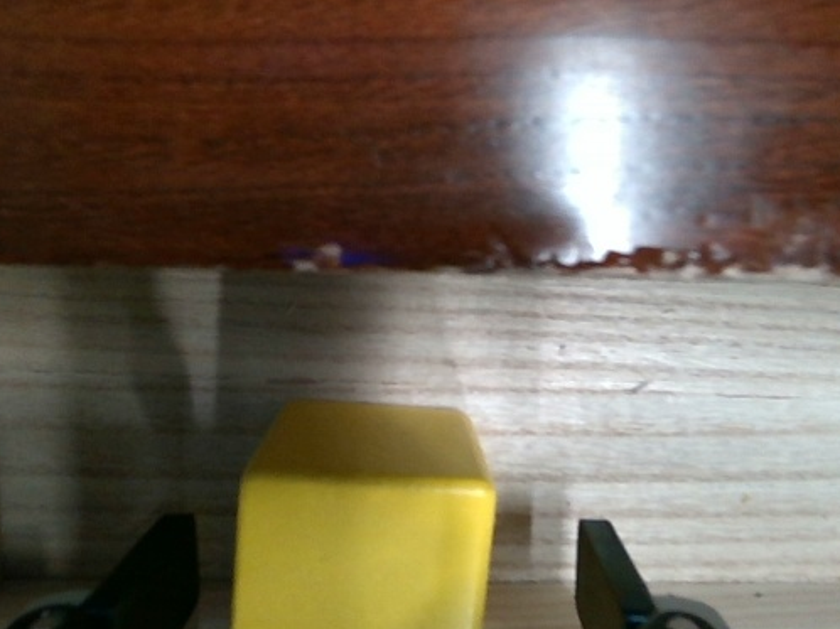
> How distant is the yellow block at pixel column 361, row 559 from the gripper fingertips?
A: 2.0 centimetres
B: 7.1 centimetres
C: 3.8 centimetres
C: 3.8 centimetres
